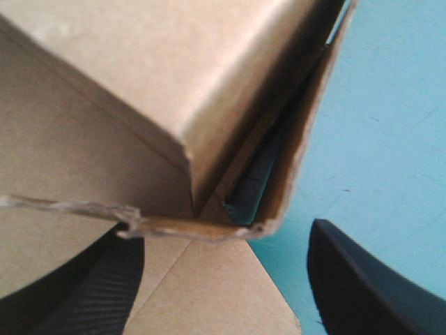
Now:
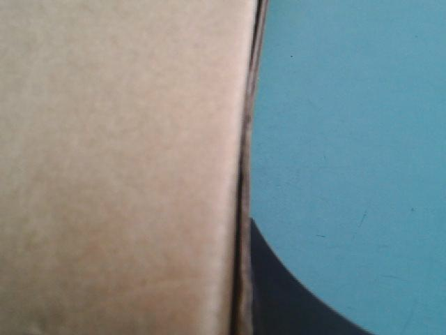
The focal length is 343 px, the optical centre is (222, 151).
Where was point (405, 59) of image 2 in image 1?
out of view
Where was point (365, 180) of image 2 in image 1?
[442, 75]
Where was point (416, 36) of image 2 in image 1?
out of view
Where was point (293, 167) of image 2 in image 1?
[368, 39]
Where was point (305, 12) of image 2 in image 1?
out of view
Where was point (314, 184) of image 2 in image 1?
[384, 63]
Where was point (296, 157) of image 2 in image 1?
[376, 29]
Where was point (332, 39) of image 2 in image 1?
out of view
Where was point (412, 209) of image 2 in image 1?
out of view
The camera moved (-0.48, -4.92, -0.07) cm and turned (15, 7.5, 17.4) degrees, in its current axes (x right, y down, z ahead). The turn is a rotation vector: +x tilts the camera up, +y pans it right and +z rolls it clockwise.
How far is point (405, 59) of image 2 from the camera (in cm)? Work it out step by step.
In image 1: out of view, so can't triangulate
Depth by eye ≈ 31.6 cm
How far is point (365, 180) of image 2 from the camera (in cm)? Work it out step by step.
In image 1: (442, 75)
Lens distortion: small
Corrected for the turn = (442, 75) rotated by (-15, -7.5, -17.4) degrees = (360, 118)
Disparity in y = 118 − 180 = -62 px
Pixels from centre = 118 − 151 = -33 px
Depth = (focal length × move down − pixels from centre × move ahead) / disparity = (343 × (-4.92) − (-33) × (-0.07)) / (-62) = (-1687.56 − 2.31) / (-62) = -1689.87 / (-62) = 27.3 cm
